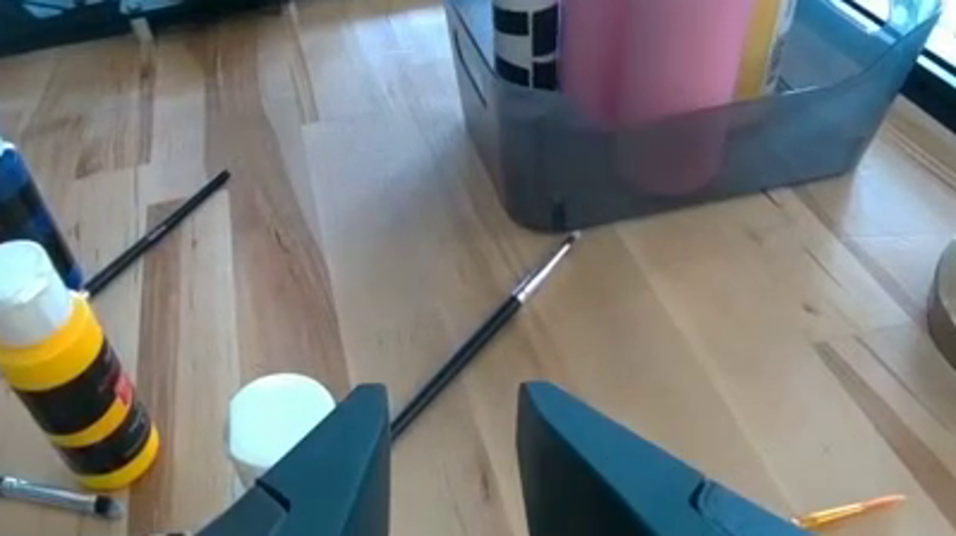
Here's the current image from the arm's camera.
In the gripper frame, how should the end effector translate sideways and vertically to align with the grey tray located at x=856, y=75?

Right: 7.2 in, up: 0.9 in.

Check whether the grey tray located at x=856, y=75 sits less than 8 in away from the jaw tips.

No.

